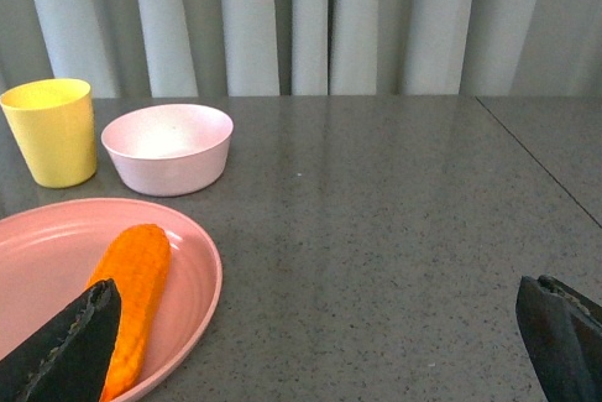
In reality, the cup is 6.5 centimeters wide.
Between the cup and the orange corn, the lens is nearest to the orange corn.
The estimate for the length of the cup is 10.4 centimeters.
